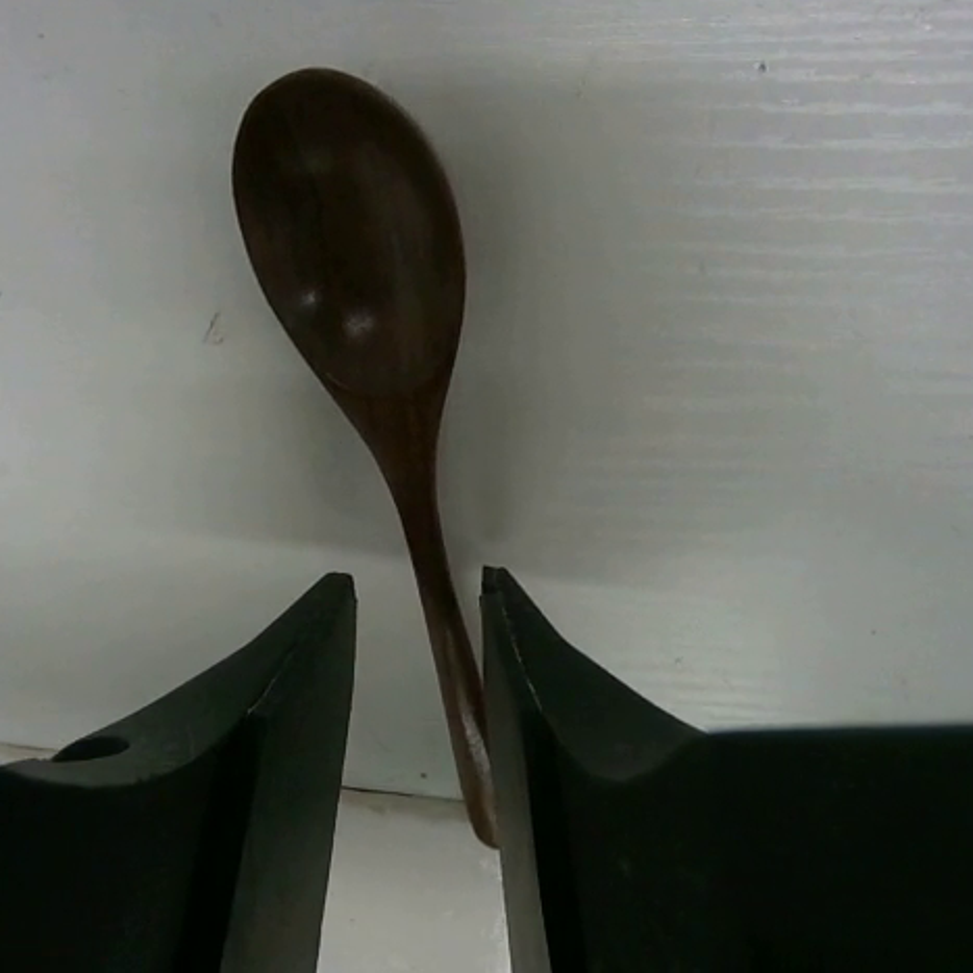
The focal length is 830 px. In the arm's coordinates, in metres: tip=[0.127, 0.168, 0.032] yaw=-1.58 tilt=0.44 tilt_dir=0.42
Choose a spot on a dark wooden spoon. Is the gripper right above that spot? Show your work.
Dark wooden spoon: at (353, 246)
Going straight down, the gripper lands at: (421, 574)
Offset right in the image ≈ -0.006 m
Offset up in the image ≈ 0.062 m
Image right, in the arm's axes = (cos(yaw), sin(yaw)) = (cos(-1.58), sin(-1.58)) = (-0.009, -1.000)
Image up, in the arm's axes = (-sin(yaw), cos(yaw)) = (1.000, -0.009)
Move = offset right × image right + offset up × image up = -0.006 × (-0.009, -1.000) + 0.062 × (1.000, -0.009) = (0.062, 0.005) m
Goal = tip + move = (0.127, 0.168) + (0.062, 0.005) = (0.189, 0.173) m
Distance to move = √(0.062² + 0.005²) = 0.062 m
Lined up (within 0.02 m)? 0.062 ≥ 0.02, so no
